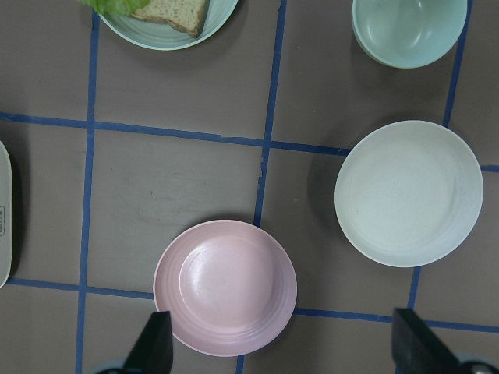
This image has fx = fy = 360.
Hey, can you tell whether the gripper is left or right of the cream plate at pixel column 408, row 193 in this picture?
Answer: Left
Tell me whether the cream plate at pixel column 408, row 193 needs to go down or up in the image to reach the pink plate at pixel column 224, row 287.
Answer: Down
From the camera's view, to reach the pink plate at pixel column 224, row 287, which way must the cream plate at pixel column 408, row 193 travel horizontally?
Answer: Left
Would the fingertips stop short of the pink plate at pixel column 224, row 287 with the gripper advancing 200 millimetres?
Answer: Yep
